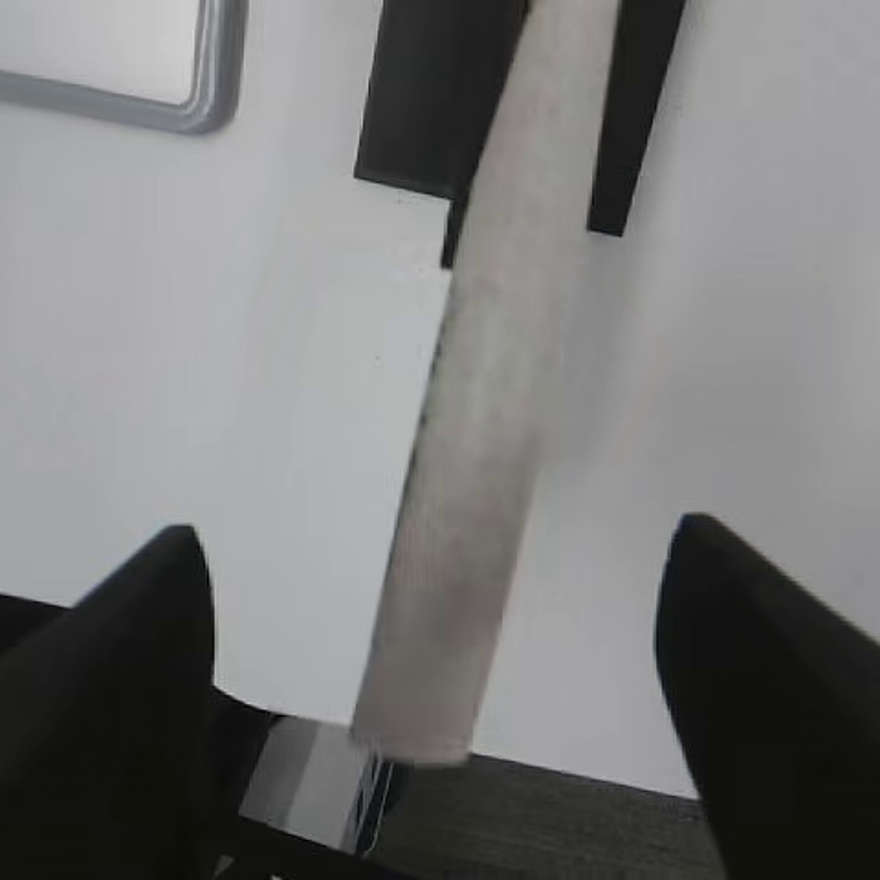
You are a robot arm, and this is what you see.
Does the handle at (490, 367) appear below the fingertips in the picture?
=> No.
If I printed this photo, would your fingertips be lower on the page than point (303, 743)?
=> No.
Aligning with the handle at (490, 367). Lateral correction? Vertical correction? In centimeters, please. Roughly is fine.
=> In the plane perpendicular to the gripper's axis, the tool must move to align with the handle at (490, 367) by 1 cm right and 3 cm up.
